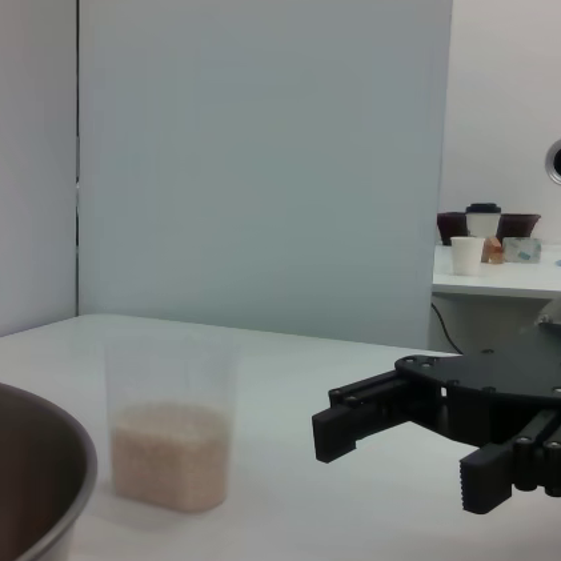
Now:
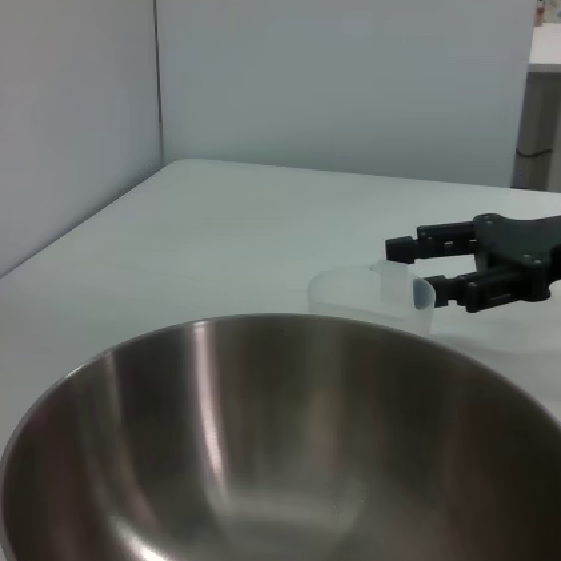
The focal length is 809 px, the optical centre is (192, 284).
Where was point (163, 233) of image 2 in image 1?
[39, 359]
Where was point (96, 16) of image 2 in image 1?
[4, 154]
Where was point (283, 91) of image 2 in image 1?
[196, 250]
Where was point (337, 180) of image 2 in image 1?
[242, 334]
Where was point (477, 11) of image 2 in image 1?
[379, 180]
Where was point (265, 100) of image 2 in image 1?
[179, 259]
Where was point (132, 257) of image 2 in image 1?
out of view
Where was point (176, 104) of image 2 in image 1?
[93, 260]
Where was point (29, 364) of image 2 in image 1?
out of view
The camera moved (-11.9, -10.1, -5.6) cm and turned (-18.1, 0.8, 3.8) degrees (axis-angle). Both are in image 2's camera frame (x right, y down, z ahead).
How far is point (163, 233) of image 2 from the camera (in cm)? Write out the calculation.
In image 1: (39, 359)
Lens distortion: small
With the camera's turn undone = (39, 359) rotated by (18.1, -0.8, -3.8) degrees = (21, 111)
Shift in x = 21 − 163 = -142 px
Pixels from centre = 21 − 192 = -171 px
Depth = (focal length × move right − pixels from centre × move ahead) ÷ shift = (809 × (-11.9) − (-171) × (-5.6)) ÷ (-142) = (-9627.1 − 957.6) ÷ (-142) = -10584.7 ÷ (-142) = 74.5 cm
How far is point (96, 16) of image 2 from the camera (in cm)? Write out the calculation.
In image 1: (4, 154)
Lens distortion: small
With the camera's turn undone = (4, 154) rotated by (18.1, -0.8, -3.8) degrees = (-47, -118)
Shift in x = -47 − 96 = -143 px
Pixels from centre = -47 − 192 = -239 px
Depth = (focal length × move right − pixels from centre × move ahead) ÷ shift = (809 × (-11.9) − (-239) × (-5.6)) ÷ (-143) = (-9627.1 − 1338.4) ÷ (-143) = -10965.5 ÷ (-143) = 76.7 cm
